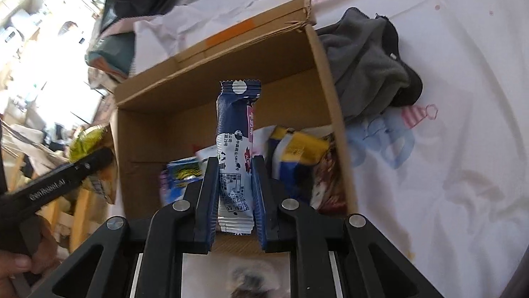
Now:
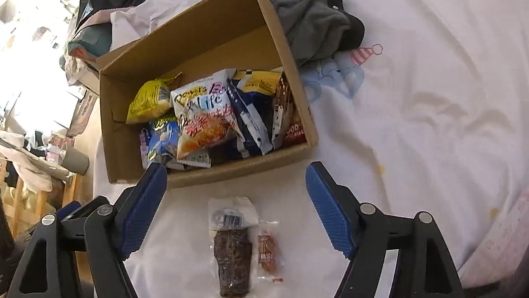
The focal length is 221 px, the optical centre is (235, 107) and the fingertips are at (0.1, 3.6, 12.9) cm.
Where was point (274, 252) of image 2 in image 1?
out of view
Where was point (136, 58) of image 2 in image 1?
[160, 95]
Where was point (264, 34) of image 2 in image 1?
[311, 81]
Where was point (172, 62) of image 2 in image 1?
[201, 100]
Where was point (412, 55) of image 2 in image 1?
[465, 122]
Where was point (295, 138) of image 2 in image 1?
[331, 208]
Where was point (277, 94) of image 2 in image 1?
[321, 165]
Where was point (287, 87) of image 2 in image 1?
[335, 161]
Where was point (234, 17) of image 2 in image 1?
[281, 61]
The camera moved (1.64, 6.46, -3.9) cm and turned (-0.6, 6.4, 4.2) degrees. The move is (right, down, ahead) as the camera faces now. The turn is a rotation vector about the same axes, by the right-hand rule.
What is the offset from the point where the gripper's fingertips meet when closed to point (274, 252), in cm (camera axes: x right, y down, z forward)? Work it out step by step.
Same point in image 1: out of view, so can't triangulate
Estimated depth ≈ 20.1 cm
Right of the camera ≈ 4.3 cm
Down from the camera ≈ 15.9 cm
Offset = (right, down, depth) - fingertips = (4.3, 15.9, 20.1) - (0.1, 3.6, 12.9) = (4.2, 12.3, 7.2) cm
Between the fingers? no
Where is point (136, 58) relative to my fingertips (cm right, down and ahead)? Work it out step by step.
Same point in image 1: (160, 95)
Lens distortion: too large to triangulate
Estimated depth ≈ 30.4 cm
Right of the camera ≈ -14.9 cm
Down from the camera ≈ -7.4 cm
Offset = (right, down, depth) - fingertips = (-14.9, -7.4, 30.4) - (0.1, 3.6, 12.9) = (-15.0, -11.0, 17.5) cm
Between the fingers? no
